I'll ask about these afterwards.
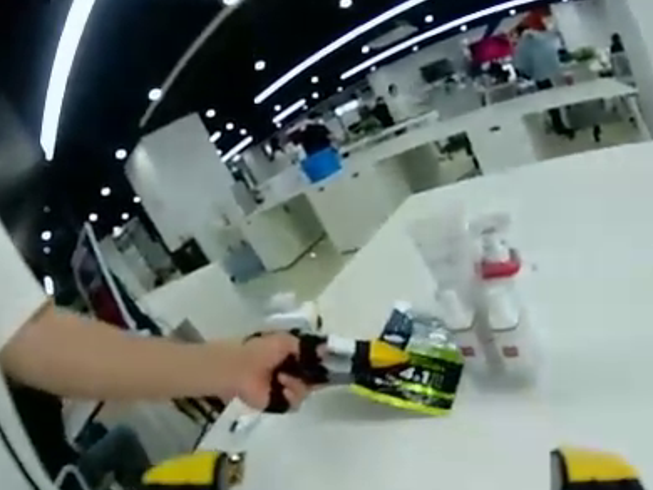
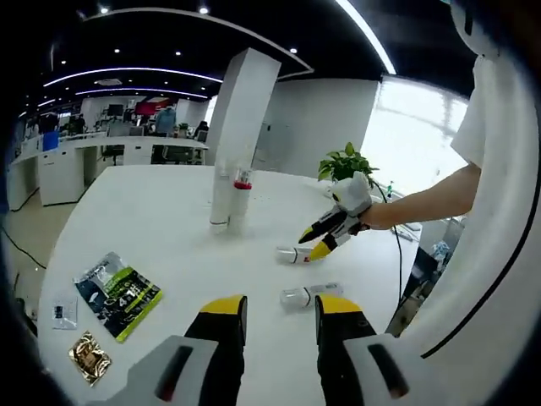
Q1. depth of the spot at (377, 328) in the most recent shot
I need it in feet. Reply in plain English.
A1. 0.8 ft or so.

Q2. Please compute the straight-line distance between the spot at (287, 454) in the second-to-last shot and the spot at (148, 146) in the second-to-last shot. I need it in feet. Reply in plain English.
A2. About 15.3 ft apart.

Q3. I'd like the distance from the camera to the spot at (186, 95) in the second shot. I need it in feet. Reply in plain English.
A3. 14.1 ft or so.

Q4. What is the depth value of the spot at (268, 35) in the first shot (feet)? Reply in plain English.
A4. I'd estimate 12.1 ft.

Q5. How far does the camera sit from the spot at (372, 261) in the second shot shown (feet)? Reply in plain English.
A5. About 1.6 ft.

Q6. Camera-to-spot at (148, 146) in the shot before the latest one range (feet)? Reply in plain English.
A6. Roughly 13.4 ft from the viewpoint.

